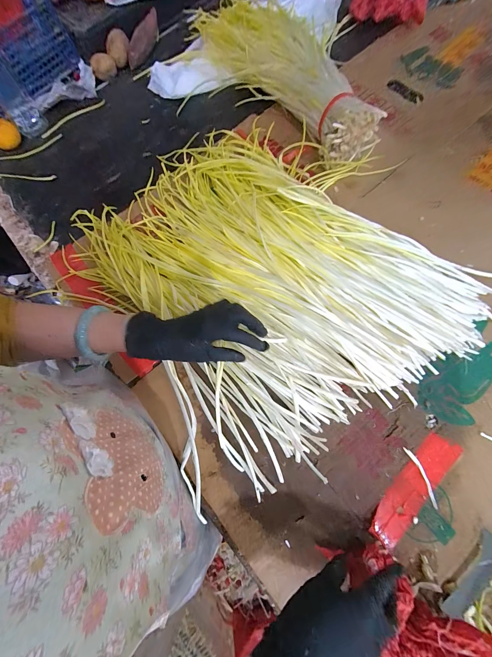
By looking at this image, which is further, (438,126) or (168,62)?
(168,62)

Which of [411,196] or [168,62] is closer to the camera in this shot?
[411,196]

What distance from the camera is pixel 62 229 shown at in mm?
505

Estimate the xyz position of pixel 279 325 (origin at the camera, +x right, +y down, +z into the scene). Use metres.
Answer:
(0.052, -0.002, 0.390)

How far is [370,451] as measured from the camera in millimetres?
339

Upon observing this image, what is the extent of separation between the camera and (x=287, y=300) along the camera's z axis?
15.39 inches

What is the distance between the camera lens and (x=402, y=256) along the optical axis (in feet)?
1.27

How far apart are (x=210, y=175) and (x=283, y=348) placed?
350mm

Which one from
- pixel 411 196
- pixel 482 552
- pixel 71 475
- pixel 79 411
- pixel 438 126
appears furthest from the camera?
pixel 438 126

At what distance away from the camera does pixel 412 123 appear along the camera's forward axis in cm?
49.6

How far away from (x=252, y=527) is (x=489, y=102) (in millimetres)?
845

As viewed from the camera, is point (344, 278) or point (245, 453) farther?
point (344, 278)

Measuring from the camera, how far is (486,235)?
41.0 centimetres

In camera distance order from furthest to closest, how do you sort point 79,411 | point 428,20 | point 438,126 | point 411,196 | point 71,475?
1. point 428,20
2. point 438,126
3. point 411,196
4. point 79,411
5. point 71,475

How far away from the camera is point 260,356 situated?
37.6 cm

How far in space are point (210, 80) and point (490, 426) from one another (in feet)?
2.66

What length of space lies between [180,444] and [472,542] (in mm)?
400

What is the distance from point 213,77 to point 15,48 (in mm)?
414

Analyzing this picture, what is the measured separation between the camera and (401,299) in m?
0.37

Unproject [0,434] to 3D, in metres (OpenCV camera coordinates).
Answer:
(-0.150, 0.066, 0.152)

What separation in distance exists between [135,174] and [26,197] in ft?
0.74

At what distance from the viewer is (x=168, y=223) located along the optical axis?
44.7cm

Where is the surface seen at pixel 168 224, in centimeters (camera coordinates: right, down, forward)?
(-13.6, -17.9, 45.1)
